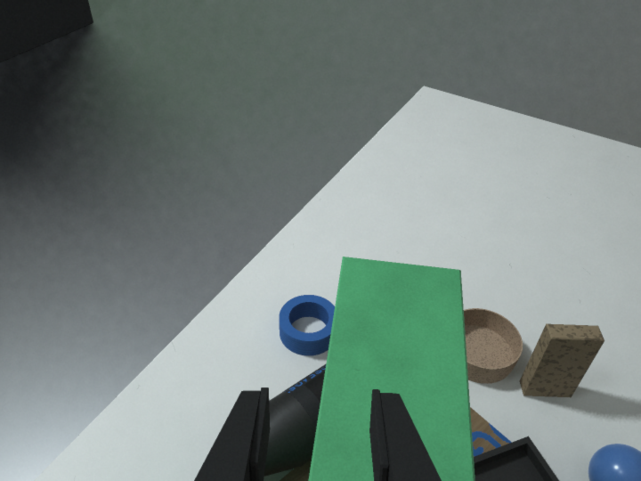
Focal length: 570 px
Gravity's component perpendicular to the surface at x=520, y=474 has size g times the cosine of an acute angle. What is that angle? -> about 0 degrees
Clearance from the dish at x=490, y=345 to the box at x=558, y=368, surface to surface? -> about 0.8 cm
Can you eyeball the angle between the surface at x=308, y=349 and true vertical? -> about 0 degrees
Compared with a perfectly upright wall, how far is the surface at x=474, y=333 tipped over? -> about 90 degrees
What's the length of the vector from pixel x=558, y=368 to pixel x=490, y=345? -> about 6.5 cm
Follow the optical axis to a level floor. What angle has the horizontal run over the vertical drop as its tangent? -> about 47 degrees
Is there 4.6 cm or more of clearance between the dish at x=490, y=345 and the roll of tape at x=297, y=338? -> yes
